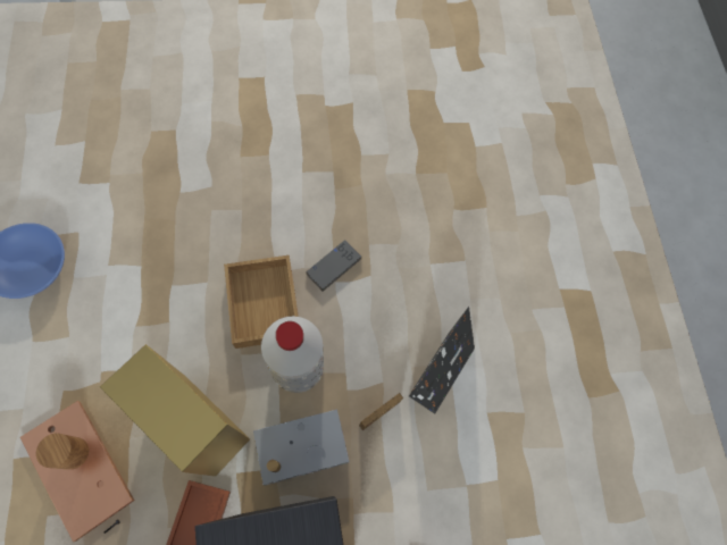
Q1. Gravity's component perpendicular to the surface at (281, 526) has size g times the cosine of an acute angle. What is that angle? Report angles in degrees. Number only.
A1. 0

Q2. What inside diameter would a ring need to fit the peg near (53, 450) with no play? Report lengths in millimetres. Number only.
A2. 38

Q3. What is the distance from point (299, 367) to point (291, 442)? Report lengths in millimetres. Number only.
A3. 122

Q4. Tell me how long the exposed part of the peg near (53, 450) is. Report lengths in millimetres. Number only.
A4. 52

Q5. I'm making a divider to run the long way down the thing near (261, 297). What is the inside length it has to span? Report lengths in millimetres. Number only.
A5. 102

